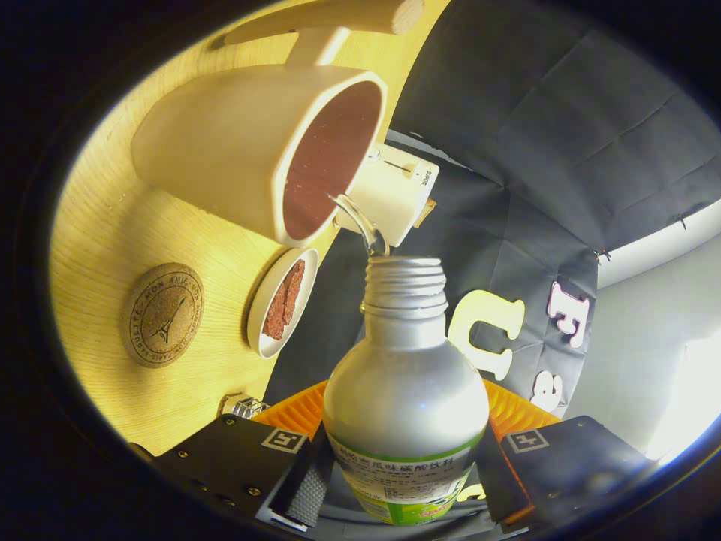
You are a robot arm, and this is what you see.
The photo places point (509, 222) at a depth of eight hundred fifty-six millimetres.
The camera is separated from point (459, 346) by six hundred seventy-two millimetres.
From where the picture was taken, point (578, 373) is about seven hundred forty millimetres away.
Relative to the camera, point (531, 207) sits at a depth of nine hundred eighteen millimetres.
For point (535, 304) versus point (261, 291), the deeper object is point (535, 304).
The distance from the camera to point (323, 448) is seventy millimetres.
